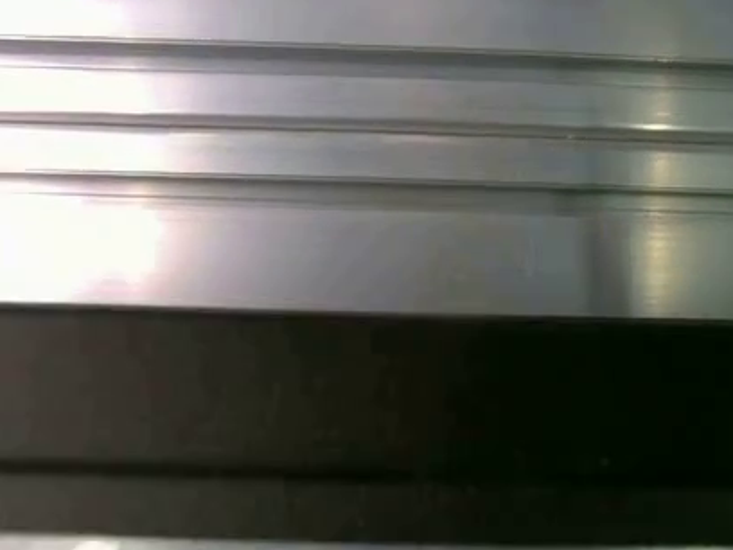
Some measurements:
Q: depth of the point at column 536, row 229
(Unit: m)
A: About 0.220m
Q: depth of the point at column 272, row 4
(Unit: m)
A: About 0.217m
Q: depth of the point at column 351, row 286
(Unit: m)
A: About 0.223m
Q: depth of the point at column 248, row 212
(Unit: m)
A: About 0.223m
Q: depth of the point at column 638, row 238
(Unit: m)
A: About 0.219m
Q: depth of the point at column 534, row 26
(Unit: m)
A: About 0.214m
